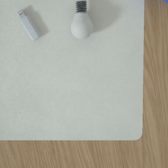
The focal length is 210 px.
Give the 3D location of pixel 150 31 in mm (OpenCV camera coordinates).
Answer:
(99, -78, 304)

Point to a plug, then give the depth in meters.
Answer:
(28, 25), 0.305 meters

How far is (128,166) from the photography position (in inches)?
14.36

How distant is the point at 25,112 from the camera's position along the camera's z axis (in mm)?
353

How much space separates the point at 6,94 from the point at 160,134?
0.267 metres

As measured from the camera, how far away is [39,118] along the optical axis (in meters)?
0.354

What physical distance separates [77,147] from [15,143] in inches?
4.39

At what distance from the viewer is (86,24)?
0.917 ft

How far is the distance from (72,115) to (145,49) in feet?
0.515

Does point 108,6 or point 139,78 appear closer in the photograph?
point 108,6

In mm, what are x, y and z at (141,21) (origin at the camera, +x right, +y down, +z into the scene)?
(84, -91, 301)

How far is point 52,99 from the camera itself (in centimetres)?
34.4

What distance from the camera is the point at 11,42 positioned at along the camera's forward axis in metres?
0.324

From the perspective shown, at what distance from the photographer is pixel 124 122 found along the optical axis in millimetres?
344

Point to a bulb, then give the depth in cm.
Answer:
(81, 21), 27.9 cm

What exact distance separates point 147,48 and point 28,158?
0.283 m

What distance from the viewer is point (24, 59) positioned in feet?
1.080
